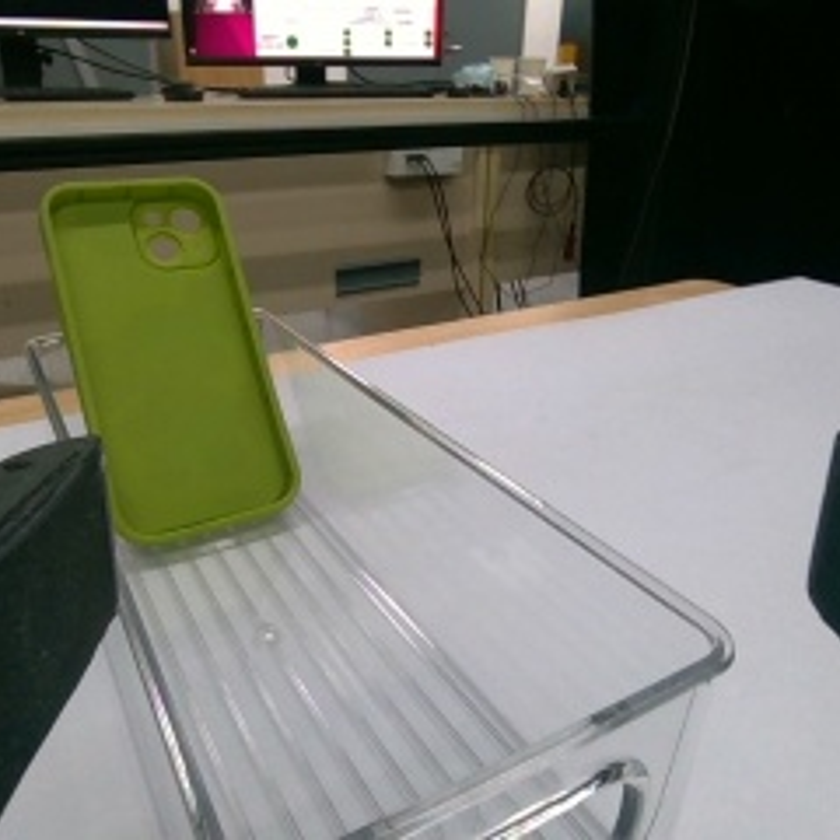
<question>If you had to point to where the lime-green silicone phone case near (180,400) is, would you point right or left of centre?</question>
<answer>left</answer>
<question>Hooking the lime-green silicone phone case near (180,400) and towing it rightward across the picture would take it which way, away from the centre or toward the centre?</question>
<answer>toward the centre</answer>
